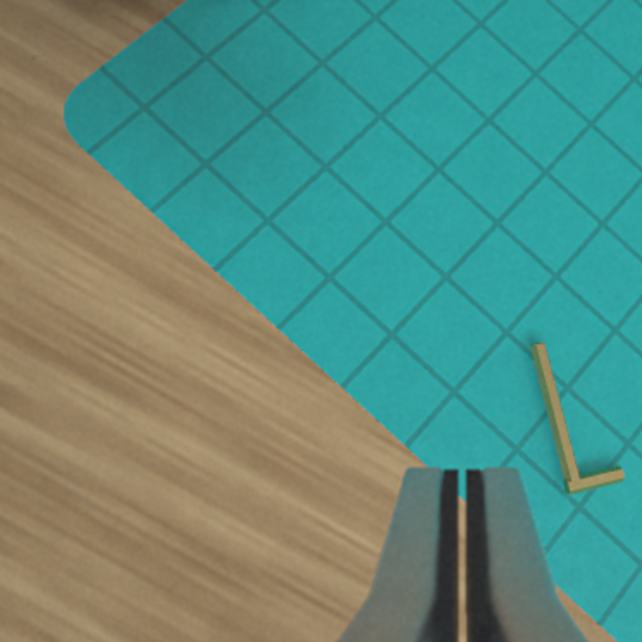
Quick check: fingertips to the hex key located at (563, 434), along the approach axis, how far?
10.2cm.
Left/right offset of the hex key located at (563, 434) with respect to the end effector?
Right 2.7cm.
